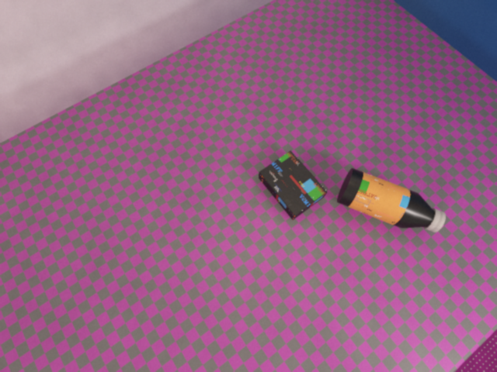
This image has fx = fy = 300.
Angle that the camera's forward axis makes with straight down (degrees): 21
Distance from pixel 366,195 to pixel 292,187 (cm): 9.9
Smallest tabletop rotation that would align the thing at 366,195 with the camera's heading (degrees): 66
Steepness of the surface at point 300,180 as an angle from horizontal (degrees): 0
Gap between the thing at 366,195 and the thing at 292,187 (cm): 1.8
